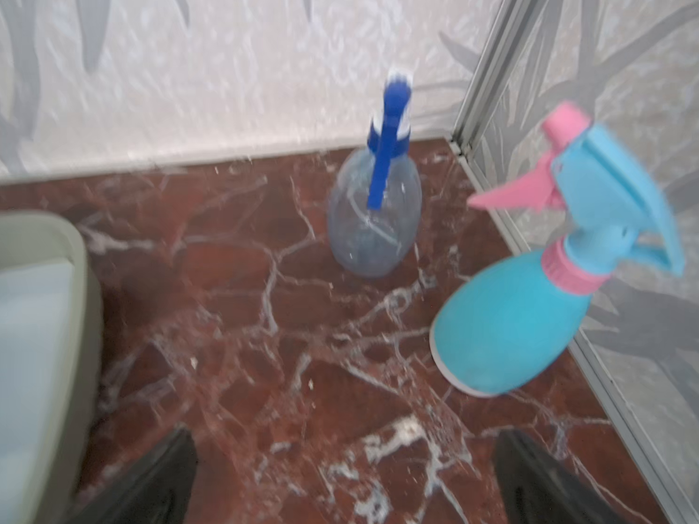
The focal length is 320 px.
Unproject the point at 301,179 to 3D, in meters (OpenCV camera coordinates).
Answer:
(-0.060, -0.096, 0.393)

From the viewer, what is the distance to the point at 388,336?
30.0 cm

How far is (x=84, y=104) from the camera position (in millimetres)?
352

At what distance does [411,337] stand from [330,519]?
0.483 feet

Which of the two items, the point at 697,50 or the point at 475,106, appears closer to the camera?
the point at 697,50

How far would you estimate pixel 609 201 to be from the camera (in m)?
0.146

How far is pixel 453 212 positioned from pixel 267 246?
0.223 meters

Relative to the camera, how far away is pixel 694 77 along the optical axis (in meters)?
0.252

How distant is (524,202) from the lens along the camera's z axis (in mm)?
179

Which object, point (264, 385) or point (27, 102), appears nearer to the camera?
point (264, 385)

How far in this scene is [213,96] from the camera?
0.381 metres

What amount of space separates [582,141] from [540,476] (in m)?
0.131

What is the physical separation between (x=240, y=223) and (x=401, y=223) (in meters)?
0.184

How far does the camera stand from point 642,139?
0.956ft

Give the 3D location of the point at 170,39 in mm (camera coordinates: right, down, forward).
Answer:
(-188, -218, 327)

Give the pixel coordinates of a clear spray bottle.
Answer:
(373,221)

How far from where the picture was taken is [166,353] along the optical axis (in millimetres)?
273
